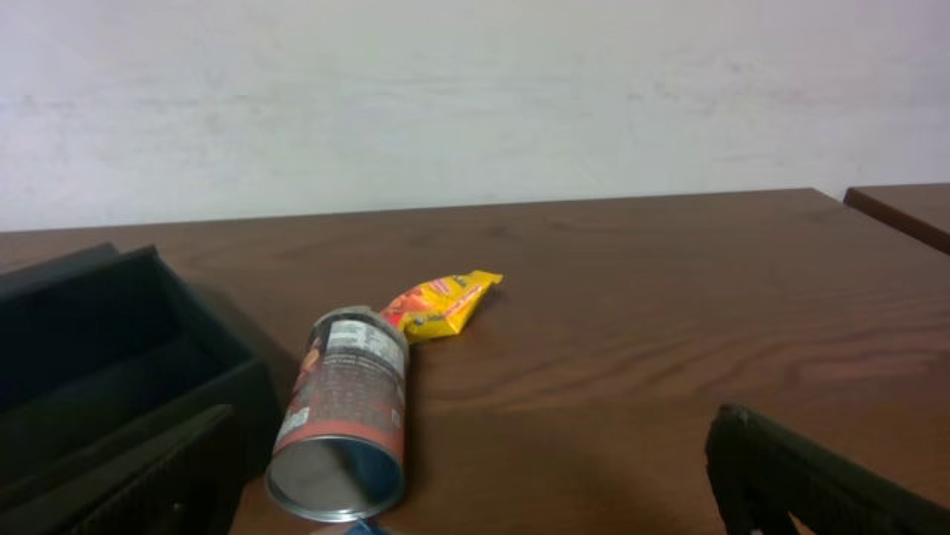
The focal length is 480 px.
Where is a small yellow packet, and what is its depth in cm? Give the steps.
Pixel: (431, 311)
Opposite edges: (436, 279), (451, 335)
Apparent size = √((451 - 436)² + (335 - 279)²) = 58 px
Physical size ≈ 4.9 cm
Depth = focal length · physical size / apparent size = 480 · 4.9 / 58 = 40.6 cm
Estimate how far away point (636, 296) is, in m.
0.43
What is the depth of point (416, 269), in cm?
48.0
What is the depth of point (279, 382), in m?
0.34
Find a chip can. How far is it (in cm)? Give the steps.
Pixel: (334, 480)
Opposite edges: (287, 412), (404, 415)
Apparent size = √((404 - 287)² + (415 - 412)²) = 117 px
Physical size ≈ 6.0 cm
Depth = focal length · physical size / apparent size = 480 · 6.0 / 117 = 24.6 cm
